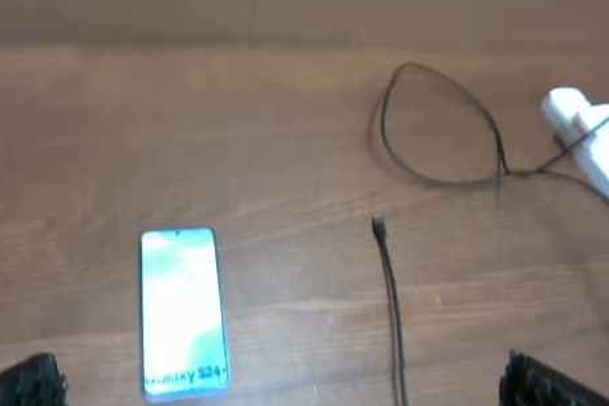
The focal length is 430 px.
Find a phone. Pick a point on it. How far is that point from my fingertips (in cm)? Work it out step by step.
Where the fingertips would meet: at (266, 379), depth ≈ 9.5 cm
Phone: at (185, 340), depth ≈ 39.2 cm
Forward = object depth - fingertip depth = 39.2 - 9.5 = 29.7 cm
Right of the fingertips ≈ -7.7 cm
Down from the fingertips ≈ 7.0 cm
Total distance = √(forward² + right² + down²) = √(29.7² + (-7.7)² + 7.0²) = 31.5 cm
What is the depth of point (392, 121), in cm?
57.5
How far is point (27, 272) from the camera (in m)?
0.40
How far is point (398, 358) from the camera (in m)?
0.43
